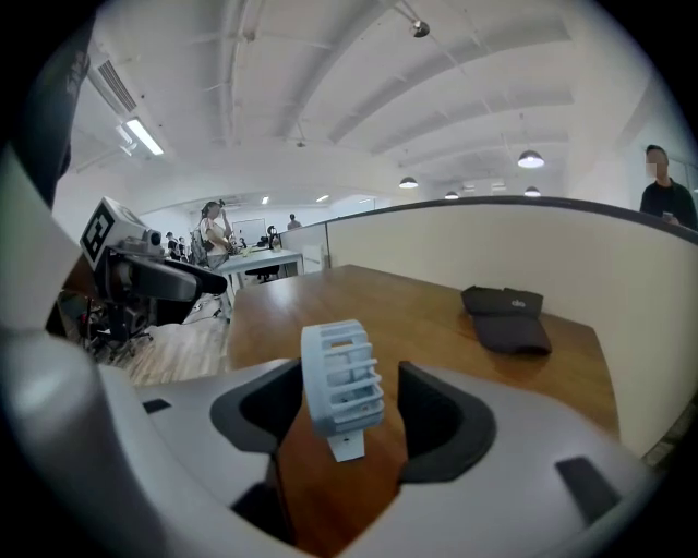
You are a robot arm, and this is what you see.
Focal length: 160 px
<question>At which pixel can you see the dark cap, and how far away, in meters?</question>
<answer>(503,317), 0.22 m</answer>
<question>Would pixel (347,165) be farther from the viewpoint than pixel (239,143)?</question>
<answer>Yes.</answer>
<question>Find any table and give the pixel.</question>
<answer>(436,317)</answer>
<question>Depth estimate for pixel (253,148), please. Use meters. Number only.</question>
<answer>2.94</answer>
